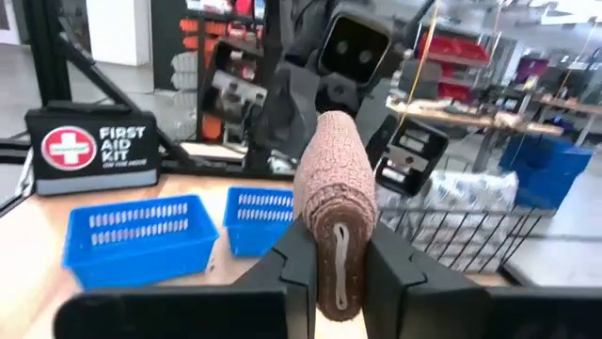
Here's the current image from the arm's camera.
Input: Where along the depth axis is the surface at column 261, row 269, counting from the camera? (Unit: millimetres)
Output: 65 millimetres.
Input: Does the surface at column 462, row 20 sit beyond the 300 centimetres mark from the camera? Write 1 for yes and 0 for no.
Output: 1
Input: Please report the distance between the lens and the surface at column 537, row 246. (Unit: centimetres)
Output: 209.5 centimetres.
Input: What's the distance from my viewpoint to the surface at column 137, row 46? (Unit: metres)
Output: 4.064 metres.
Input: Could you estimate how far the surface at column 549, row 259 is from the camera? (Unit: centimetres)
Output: 196.4 centimetres.
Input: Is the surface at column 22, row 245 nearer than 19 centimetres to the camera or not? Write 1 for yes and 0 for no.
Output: 0
